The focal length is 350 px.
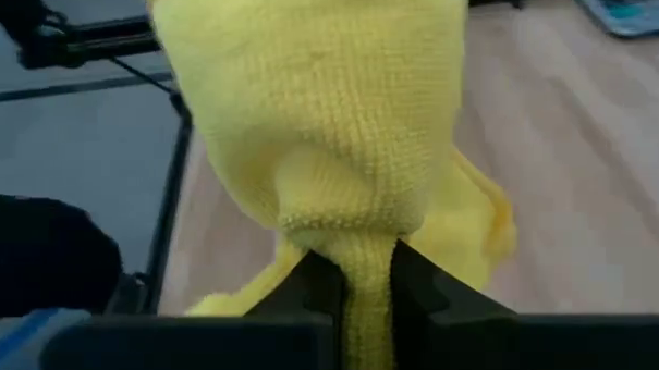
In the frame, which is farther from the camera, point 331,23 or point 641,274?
point 641,274

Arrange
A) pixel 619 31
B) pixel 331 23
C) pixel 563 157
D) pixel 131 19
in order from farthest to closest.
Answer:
pixel 131 19 > pixel 619 31 > pixel 563 157 > pixel 331 23

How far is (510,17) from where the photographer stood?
465 millimetres

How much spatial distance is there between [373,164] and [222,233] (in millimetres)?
278

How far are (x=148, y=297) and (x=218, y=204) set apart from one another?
0.10m

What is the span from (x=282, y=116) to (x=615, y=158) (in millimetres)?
372

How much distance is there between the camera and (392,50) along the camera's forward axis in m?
0.08

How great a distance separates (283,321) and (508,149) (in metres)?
0.36

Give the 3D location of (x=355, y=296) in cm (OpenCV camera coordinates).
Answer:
(0.6, 2.4, 7.6)

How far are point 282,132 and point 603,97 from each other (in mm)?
425

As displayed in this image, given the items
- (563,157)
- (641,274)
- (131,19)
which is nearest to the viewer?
(641,274)

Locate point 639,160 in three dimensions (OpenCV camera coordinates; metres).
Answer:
(0.285, -0.023, 0.320)

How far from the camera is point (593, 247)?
0.28 m

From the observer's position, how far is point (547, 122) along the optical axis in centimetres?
35.9

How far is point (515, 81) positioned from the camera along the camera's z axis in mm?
397

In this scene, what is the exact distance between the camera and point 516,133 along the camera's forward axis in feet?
1.17

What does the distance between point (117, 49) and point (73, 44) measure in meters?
0.08

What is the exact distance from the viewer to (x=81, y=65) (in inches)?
21.05

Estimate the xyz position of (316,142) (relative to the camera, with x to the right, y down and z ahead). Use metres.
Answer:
(-0.003, -0.010, 0.078)

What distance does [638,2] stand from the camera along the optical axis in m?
0.42

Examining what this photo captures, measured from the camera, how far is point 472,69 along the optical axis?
1.366 feet

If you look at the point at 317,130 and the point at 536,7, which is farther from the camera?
the point at 536,7

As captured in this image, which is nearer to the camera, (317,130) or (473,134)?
(317,130)
